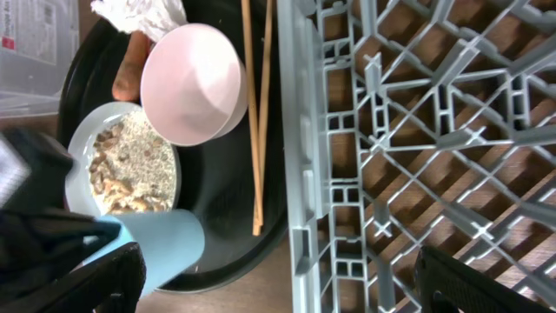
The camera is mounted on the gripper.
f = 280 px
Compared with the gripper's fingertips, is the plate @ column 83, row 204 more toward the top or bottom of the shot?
The plate @ column 83, row 204 is closer to the top edge than the gripper's fingertips.
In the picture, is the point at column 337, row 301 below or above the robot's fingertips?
The point at column 337, row 301 appears below the robot's fingertips in the picture.
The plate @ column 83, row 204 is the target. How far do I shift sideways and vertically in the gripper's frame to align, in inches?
Aligning the claw with the plate @ column 83, row 204 in the end effector's frame takes 10.3 in to the left and 5.8 in down.
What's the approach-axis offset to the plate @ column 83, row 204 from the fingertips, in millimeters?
Roughly 244 mm ahead of the tips.
